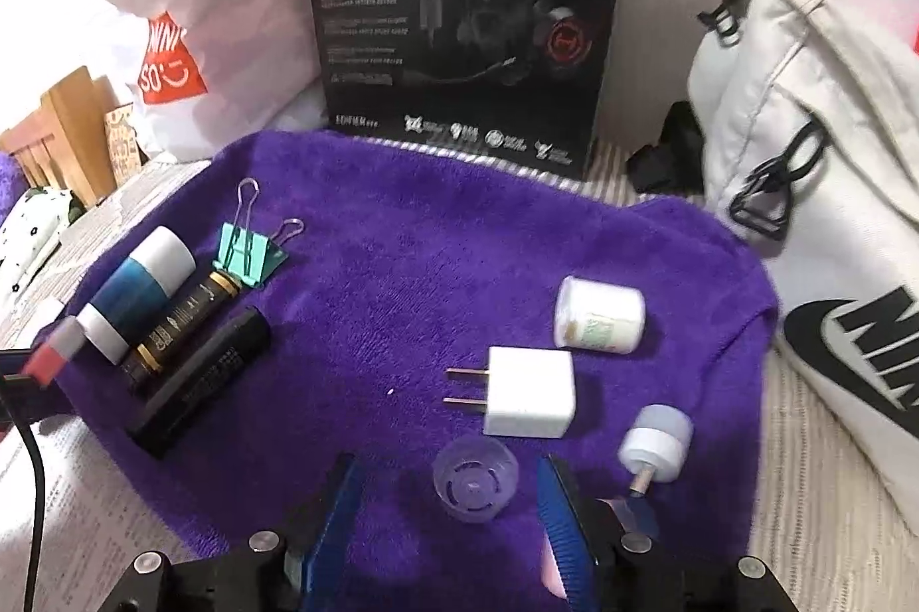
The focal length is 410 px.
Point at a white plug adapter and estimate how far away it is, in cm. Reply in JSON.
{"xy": [528, 392], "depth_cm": 13.2}
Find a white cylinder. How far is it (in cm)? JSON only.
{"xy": [601, 314], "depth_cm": 15.1}
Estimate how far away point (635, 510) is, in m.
0.12
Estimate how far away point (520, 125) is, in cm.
23.8
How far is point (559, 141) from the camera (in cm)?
23.6
